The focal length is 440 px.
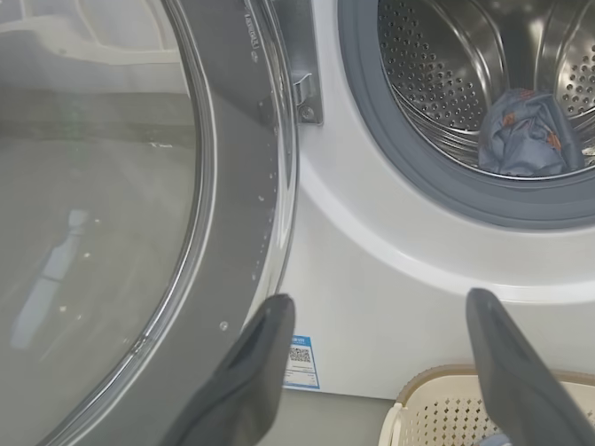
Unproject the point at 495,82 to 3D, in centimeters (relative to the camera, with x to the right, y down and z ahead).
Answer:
(27.2, -19.8, 57.0)

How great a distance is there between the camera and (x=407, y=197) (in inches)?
14.74

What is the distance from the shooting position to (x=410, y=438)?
0.425m

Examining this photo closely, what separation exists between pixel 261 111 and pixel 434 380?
31.4cm

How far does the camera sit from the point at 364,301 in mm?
439

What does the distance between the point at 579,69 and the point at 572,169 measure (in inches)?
9.09

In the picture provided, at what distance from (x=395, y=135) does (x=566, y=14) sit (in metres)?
0.356

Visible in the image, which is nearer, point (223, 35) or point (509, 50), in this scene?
point (223, 35)

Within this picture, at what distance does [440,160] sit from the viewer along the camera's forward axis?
371 mm

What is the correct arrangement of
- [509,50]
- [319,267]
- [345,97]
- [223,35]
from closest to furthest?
[223,35] < [345,97] < [319,267] < [509,50]

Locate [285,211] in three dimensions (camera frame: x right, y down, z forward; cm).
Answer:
(-0.8, -0.8, 32.9)

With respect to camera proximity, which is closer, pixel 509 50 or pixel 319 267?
pixel 319 267

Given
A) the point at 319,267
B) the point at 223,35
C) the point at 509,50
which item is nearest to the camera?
the point at 223,35

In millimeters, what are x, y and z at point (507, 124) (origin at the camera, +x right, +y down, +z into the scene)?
(222, -106, 434)

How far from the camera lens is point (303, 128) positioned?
36.2 centimetres

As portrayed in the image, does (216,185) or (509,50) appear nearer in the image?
(216,185)

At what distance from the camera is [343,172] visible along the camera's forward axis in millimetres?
377

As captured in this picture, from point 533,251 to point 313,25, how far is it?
0.877 feet

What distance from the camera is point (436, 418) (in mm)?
451

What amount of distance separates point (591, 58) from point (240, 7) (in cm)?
47.8

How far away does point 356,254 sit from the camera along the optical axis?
406mm

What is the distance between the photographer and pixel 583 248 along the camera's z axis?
0.351 meters

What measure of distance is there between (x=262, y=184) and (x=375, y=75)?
0.384 feet
